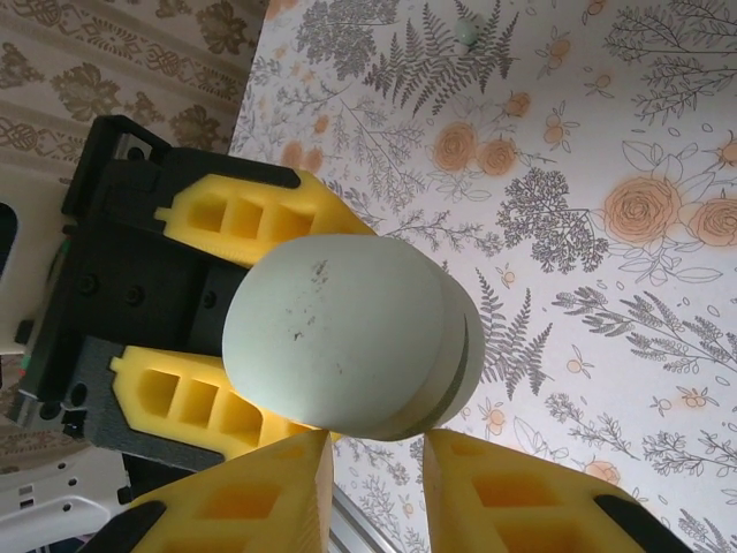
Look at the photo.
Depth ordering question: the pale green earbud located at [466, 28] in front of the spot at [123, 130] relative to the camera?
no
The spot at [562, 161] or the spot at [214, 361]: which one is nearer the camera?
the spot at [214, 361]
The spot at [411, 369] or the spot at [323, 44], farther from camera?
the spot at [323, 44]
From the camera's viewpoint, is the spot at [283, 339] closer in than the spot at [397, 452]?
yes
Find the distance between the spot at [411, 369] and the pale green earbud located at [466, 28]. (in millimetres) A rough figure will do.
345 mm
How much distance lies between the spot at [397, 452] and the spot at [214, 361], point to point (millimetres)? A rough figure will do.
291 mm
